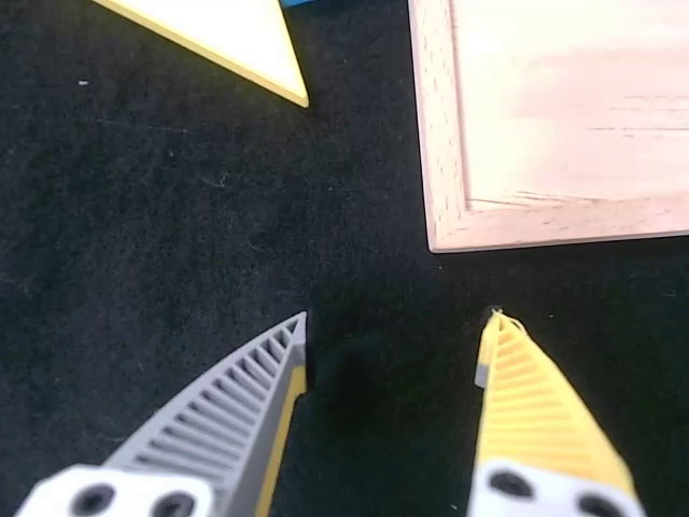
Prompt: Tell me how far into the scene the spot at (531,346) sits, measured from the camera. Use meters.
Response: I'd say 0.112 m.

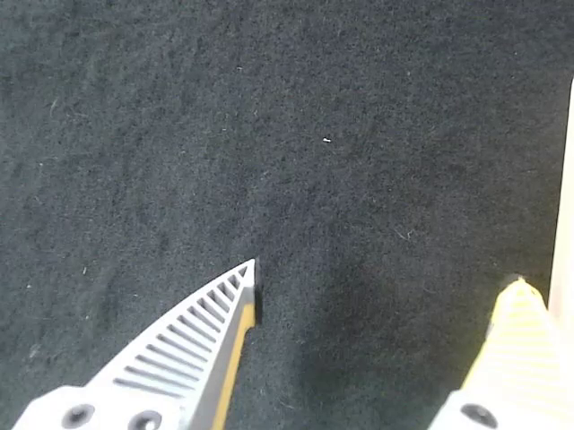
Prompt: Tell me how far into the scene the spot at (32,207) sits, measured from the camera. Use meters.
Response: I'd say 0.175 m.

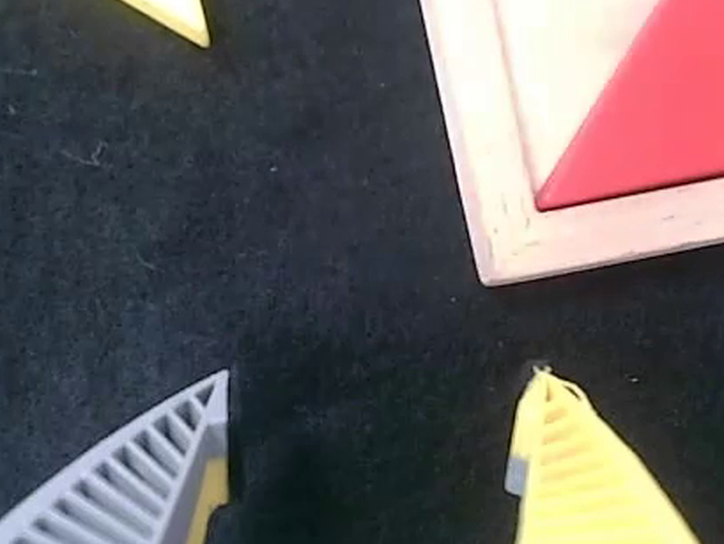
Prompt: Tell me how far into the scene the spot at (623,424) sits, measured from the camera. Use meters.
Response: I'd say 0.141 m.

